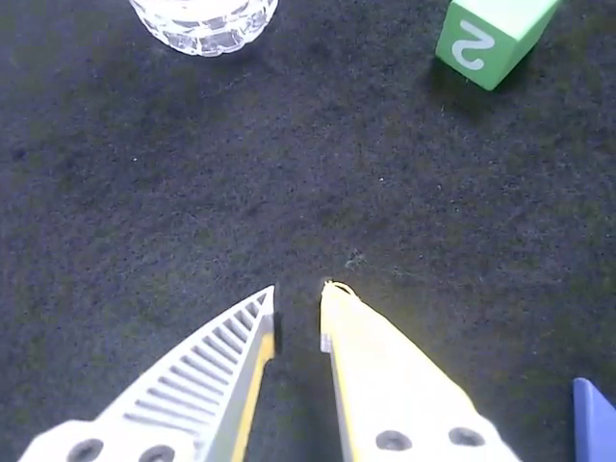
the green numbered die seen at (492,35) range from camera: 0.145m
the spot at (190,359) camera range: 0.096m
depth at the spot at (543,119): 0.162m
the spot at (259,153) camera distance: 0.164m
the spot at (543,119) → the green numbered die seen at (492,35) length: 0.039m
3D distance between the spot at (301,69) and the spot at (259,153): 0.039m
